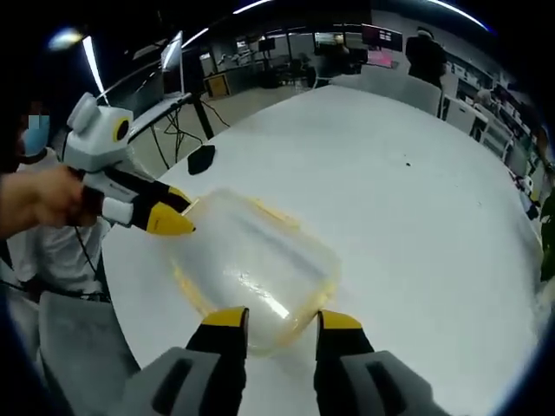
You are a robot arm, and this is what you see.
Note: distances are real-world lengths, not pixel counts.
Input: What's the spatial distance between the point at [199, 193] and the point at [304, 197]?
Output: Roughly 20.4 cm
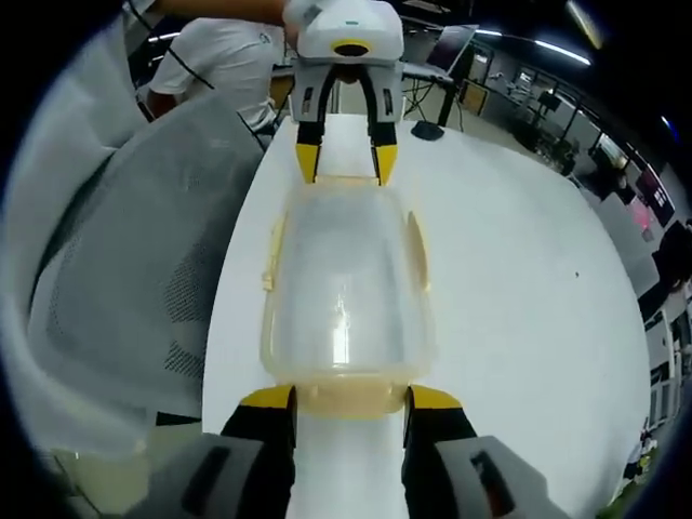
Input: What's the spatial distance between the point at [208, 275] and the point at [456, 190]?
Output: Roughly 39.4 cm
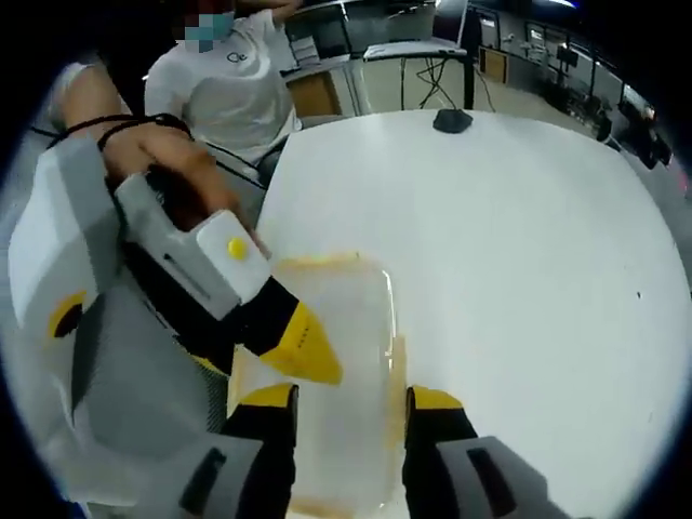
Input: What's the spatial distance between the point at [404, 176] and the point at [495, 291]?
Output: Roughly 19.7 cm
